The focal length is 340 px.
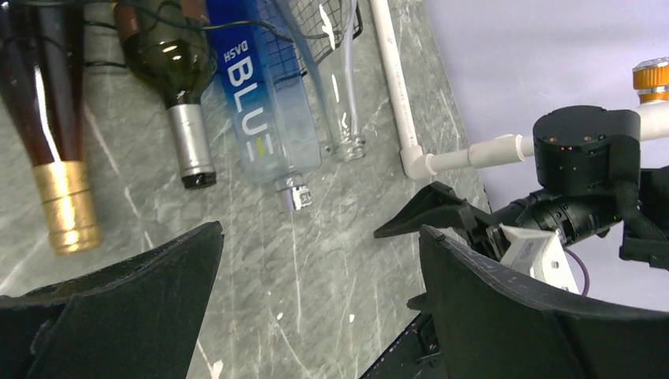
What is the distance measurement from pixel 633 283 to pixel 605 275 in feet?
0.135

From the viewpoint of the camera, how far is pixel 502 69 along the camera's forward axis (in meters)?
0.647

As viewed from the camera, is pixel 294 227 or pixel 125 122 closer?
pixel 125 122

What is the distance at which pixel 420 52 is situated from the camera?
0.622 meters

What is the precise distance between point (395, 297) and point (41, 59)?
45.9 cm

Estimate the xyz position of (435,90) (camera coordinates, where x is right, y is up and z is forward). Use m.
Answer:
(0.191, 0.189, 0.636)

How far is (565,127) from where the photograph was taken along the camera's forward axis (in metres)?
0.270

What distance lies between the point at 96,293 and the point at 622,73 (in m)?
0.717

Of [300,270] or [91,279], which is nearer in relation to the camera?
[91,279]

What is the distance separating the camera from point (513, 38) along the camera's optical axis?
0.617 m

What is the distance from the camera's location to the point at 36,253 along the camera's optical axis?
0.254 meters

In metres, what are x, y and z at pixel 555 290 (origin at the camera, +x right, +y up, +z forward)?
(0.053, -0.024, 0.081)

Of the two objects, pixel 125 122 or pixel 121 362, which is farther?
pixel 125 122

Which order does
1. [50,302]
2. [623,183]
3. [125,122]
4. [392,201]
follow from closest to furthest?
[50,302] < [623,183] < [125,122] < [392,201]

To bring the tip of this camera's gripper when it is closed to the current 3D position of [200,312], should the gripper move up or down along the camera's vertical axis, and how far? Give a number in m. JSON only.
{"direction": "down", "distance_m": 0.028}

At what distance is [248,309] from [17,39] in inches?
11.11

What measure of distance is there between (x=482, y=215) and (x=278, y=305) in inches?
9.08

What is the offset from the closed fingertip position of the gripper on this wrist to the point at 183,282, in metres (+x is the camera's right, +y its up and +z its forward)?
(-0.043, -0.012, -0.038)

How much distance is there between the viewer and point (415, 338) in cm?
50.5

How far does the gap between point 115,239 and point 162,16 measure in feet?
0.610

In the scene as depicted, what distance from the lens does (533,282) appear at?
88mm

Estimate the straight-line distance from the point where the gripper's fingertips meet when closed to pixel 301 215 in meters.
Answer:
0.262

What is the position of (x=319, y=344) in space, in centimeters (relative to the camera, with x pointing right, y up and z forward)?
(-1.7, -18.0, 40.0)

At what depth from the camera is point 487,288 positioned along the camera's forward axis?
0.270 ft

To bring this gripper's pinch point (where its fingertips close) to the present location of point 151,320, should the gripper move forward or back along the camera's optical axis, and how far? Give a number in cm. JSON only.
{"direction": "back", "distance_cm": 5.7}

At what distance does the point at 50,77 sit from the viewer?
227mm

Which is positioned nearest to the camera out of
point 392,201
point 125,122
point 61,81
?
point 61,81
